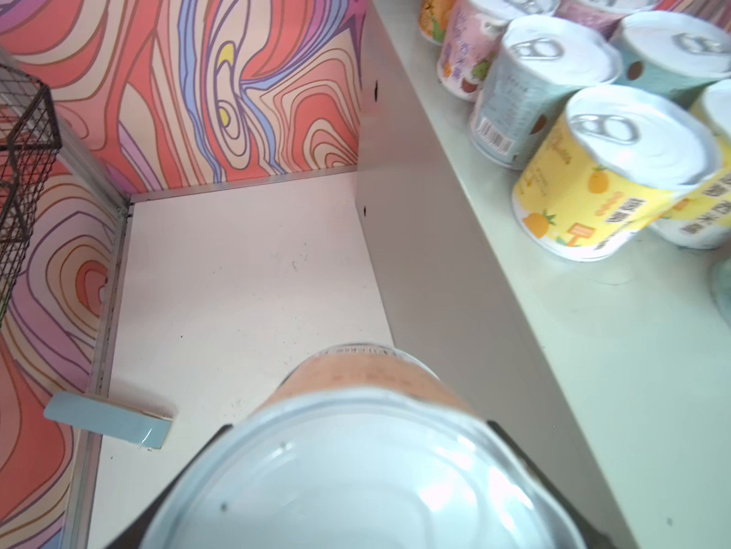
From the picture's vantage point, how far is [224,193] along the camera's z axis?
0.65 meters

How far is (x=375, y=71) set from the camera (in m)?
0.37

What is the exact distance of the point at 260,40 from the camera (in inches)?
19.22

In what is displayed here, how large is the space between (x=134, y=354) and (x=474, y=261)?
54.5 cm

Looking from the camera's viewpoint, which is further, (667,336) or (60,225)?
(60,225)

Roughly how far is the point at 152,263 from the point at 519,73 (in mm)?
630

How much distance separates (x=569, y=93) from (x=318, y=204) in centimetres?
51.8

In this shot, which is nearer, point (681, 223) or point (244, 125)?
point (681, 223)

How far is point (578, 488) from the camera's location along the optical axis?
6.37 inches

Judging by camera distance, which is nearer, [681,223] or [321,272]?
[681,223]

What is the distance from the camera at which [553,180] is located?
0.597ft

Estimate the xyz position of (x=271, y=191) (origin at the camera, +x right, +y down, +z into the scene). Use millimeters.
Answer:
(-206, -169, 661)

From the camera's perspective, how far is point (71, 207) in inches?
20.81

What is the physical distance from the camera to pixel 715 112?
178 millimetres

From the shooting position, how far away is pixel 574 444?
161 mm

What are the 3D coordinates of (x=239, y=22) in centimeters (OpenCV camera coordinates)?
(-19.6, -36.6, 46.2)

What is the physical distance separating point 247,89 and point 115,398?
1.732 ft

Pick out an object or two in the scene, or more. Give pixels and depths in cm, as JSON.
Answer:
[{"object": "orange can", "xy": [358, 475], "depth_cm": 6.1}]
